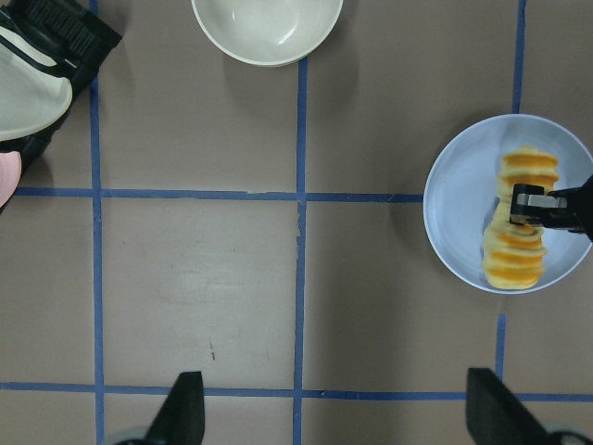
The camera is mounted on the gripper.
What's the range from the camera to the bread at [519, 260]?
46.3 cm

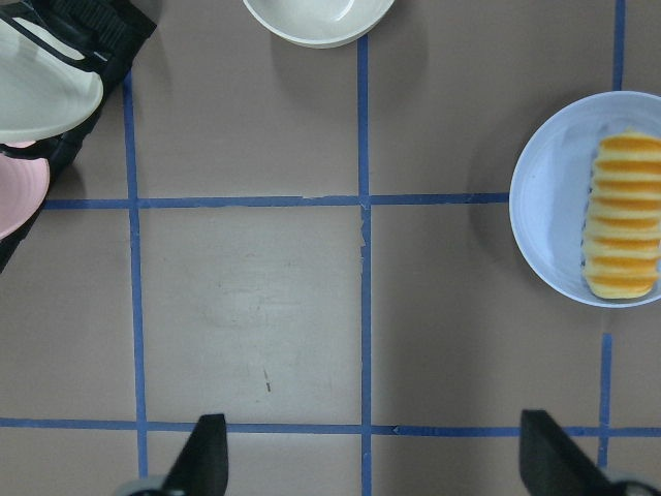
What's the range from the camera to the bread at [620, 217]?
43.4 cm

